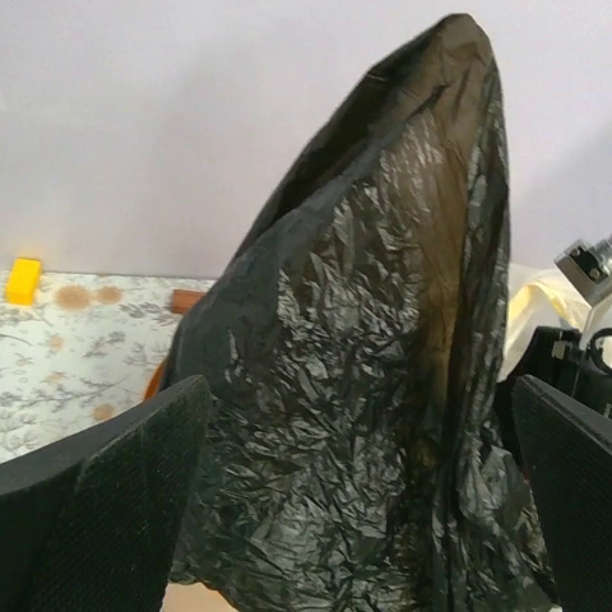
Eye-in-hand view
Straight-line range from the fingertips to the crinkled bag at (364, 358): 8.7 centimetres.
